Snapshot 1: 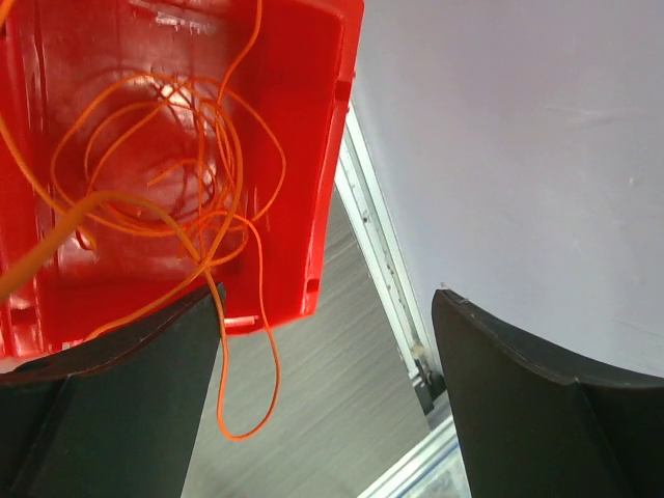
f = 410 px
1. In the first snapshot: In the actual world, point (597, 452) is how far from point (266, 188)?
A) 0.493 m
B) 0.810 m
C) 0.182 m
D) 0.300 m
C) 0.182 m
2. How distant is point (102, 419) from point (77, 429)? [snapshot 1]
0.007 m
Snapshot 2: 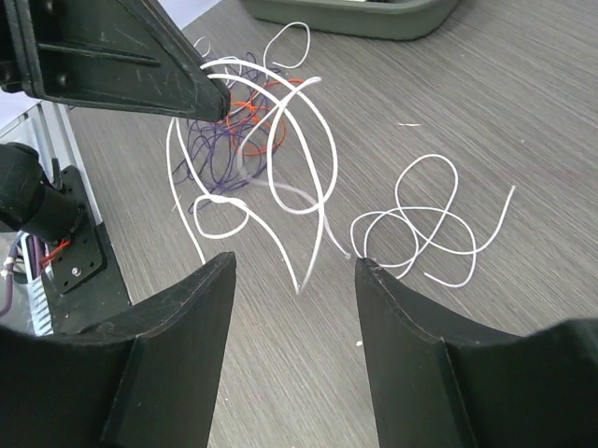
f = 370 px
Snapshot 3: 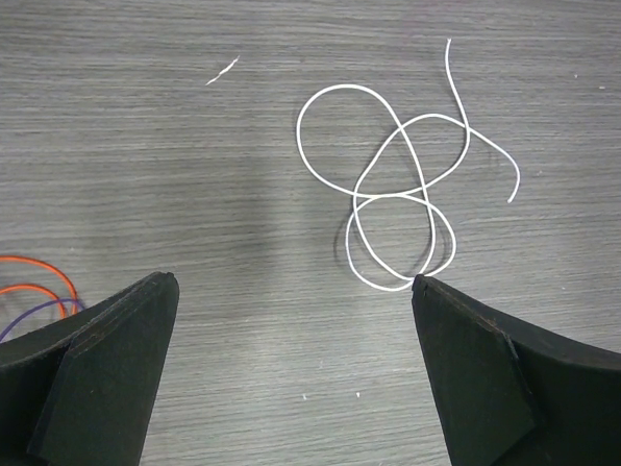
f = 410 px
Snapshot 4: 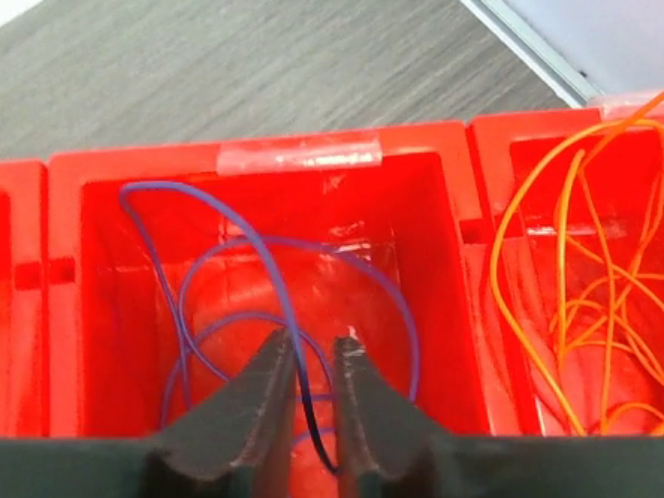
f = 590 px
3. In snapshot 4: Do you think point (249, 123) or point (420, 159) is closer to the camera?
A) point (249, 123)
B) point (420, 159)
B) point (420, 159)
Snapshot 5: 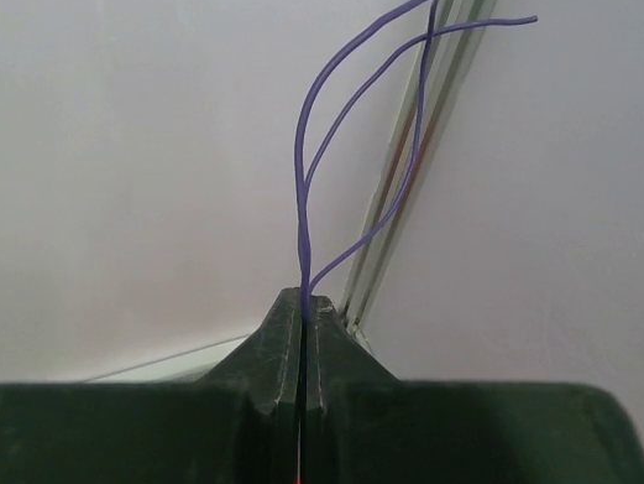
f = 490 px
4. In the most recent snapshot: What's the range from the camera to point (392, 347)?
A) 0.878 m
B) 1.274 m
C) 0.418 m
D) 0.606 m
D) 0.606 m
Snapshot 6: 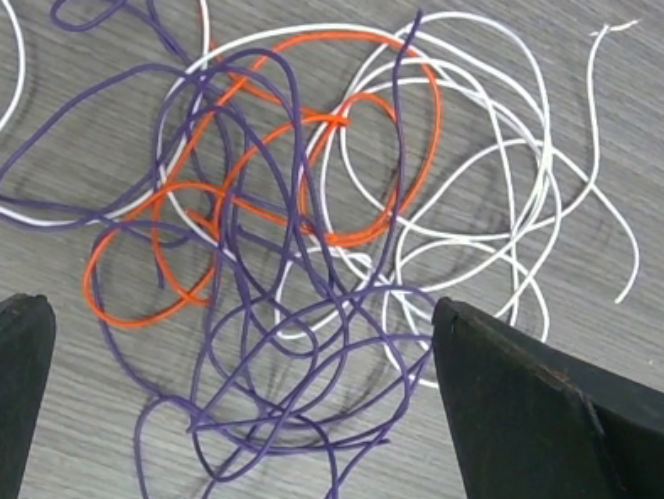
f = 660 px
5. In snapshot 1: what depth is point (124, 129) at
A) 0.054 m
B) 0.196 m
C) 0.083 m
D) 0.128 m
B) 0.196 m
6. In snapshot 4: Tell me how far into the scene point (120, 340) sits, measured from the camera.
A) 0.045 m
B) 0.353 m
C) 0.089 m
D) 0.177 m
D) 0.177 m
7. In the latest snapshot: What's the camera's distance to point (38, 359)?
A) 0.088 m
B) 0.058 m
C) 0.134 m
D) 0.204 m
C) 0.134 m
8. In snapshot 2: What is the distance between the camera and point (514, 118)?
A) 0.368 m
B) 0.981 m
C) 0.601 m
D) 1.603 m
A) 0.368 m
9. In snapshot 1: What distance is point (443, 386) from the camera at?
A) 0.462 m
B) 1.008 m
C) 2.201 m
A) 0.462 m
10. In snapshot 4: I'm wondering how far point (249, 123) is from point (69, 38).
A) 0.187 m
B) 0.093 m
B) 0.093 m
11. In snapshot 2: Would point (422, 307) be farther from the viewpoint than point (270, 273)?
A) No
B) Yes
A) No
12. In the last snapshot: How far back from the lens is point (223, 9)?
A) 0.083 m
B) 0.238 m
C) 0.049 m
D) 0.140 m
B) 0.238 m
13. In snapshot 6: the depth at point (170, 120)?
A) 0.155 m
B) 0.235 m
B) 0.235 m
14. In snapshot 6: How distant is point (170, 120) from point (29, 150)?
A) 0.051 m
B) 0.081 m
A) 0.051 m
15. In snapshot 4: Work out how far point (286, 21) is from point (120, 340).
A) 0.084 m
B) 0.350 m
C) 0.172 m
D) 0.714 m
C) 0.172 m
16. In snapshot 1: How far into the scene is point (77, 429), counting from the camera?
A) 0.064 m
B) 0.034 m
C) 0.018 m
A) 0.064 m
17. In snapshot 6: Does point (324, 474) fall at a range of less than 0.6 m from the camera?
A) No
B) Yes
B) Yes
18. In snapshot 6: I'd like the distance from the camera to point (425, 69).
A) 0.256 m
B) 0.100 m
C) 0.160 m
A) 0.256 m
